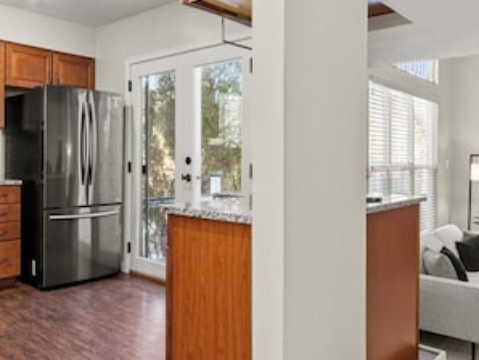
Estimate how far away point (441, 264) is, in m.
3.561
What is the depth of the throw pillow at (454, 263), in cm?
355.8
